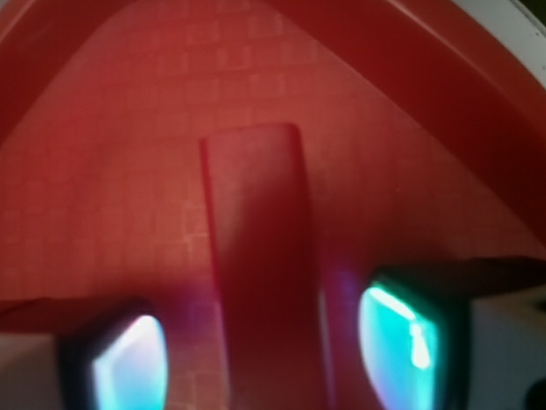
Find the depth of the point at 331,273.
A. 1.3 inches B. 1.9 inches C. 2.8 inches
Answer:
C
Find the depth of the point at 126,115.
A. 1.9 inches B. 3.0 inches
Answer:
B
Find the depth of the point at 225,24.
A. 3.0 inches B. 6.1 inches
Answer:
A
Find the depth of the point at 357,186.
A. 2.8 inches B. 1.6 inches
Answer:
A
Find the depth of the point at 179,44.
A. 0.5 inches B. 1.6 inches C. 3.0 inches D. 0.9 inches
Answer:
C
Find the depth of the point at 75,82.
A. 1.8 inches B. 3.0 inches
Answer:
B
